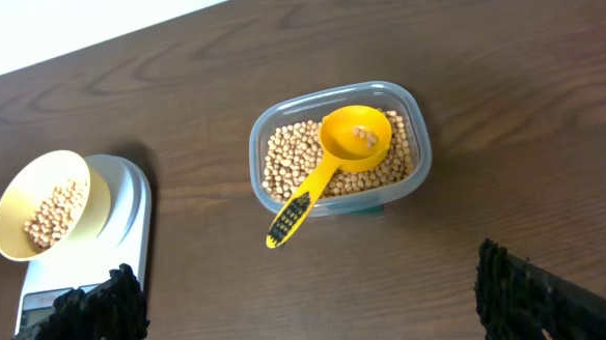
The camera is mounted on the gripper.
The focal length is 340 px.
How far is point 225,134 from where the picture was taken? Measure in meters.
0.428 meters
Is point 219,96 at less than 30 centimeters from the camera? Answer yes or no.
no
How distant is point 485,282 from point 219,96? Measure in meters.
0.424 meters
